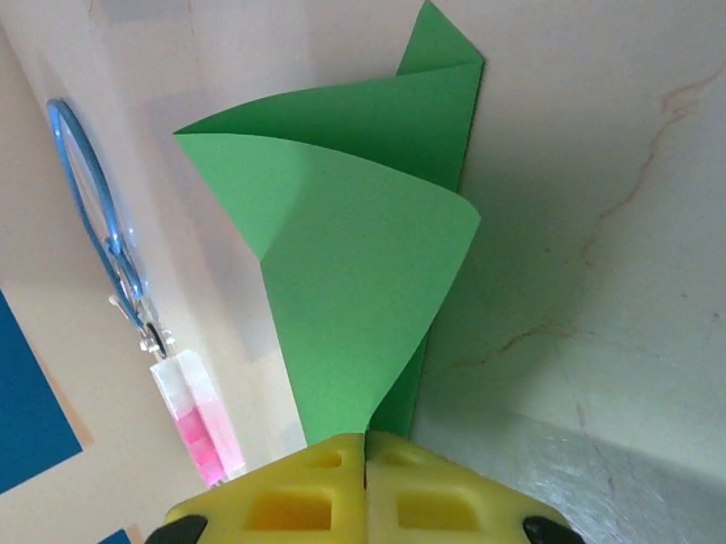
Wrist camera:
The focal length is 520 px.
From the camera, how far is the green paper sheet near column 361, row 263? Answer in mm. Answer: approximately 108 mm
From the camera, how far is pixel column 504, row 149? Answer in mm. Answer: approximately 93 mm
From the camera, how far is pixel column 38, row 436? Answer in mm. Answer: approximately 634 mm
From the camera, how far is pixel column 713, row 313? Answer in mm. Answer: approximately 74 mm
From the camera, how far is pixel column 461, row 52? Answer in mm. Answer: approximately 92 mm
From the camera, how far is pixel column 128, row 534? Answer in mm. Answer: approximately 691 mm
